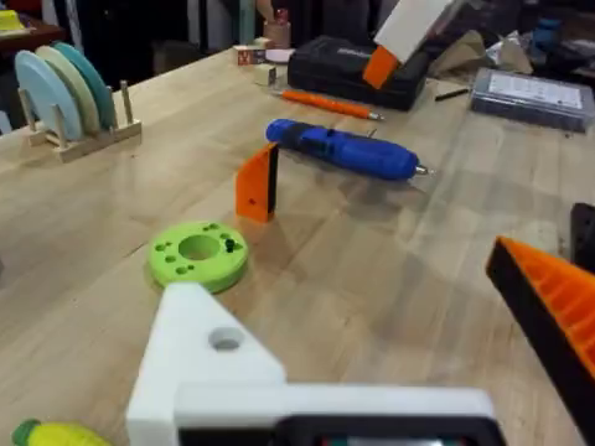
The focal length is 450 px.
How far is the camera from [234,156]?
603 millimetres

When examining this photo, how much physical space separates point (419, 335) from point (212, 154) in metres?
0.365

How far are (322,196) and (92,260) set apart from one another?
0.262 metres

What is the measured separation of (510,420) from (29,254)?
16.79 inches

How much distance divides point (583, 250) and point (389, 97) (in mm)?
419

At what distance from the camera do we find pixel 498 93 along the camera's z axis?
79.3 cm

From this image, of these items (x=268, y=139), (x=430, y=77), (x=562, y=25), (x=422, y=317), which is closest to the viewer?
(x=422, y=317)

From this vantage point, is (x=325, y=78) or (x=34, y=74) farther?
(x=325, y=78)

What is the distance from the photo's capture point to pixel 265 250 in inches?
17.62

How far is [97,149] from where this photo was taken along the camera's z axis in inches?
23.19

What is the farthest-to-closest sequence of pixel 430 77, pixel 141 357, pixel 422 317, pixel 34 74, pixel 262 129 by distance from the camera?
pixel 430 77 → pixel 262 129 → pixel 34 74 → pixel 422 317 → pixel 141 357

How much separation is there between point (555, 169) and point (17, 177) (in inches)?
27.51

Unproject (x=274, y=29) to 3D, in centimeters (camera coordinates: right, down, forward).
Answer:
(-5.0, -41.5, 97.1)

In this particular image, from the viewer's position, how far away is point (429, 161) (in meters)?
0.635

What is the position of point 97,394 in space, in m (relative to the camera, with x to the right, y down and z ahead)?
(-0.138, 0.119, 0.307)

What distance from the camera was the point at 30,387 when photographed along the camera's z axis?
30.8 cm

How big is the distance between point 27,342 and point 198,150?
33.9 centimetres

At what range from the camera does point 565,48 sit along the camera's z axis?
4.387 ft

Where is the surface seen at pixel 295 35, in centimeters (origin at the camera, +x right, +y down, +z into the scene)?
(-0.8, -69.3, 167.5)

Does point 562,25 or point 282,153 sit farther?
point 562,25

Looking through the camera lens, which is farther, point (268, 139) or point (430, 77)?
point (430, 77)

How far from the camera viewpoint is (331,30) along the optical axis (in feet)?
5.614

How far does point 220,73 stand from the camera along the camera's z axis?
874 mm
